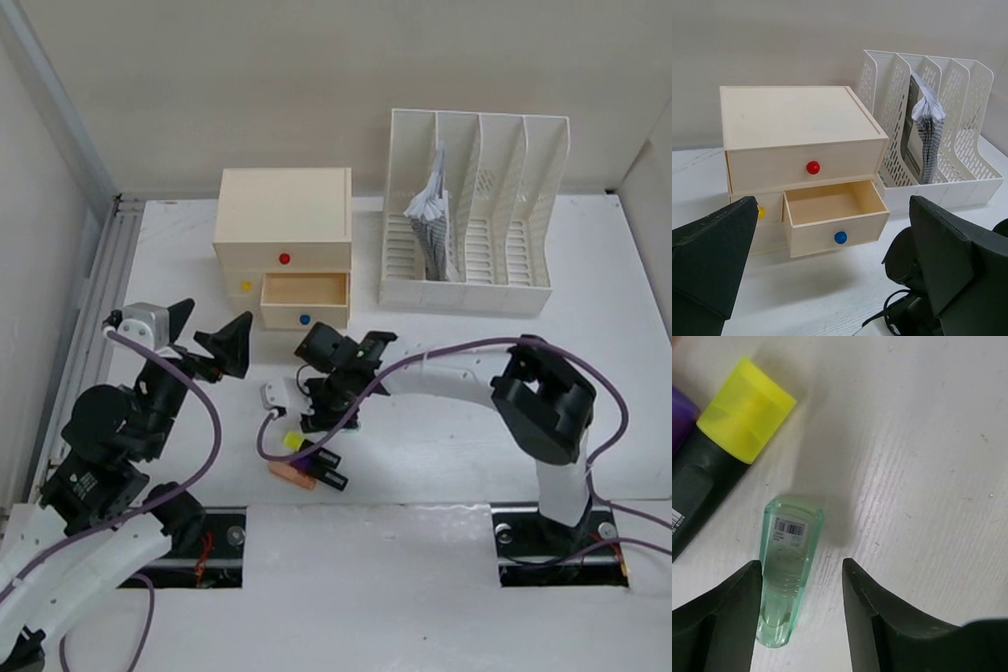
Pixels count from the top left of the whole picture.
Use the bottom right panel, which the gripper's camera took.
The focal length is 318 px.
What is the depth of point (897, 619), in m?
0.078
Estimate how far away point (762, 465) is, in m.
0.142
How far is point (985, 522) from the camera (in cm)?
15.9
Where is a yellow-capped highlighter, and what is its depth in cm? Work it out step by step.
Pixel: (727, 463)
Opposite edges: (678, 451), (730, 491)
Span in the image = √((730 − 678)² + (491 − 451)²) = 66 px
Real span ≈ 2.5 cm
Distance from the camera = focal length × real span ÷ span in the image = 318 × 2.5 ÷ 66 = 12.0 cm
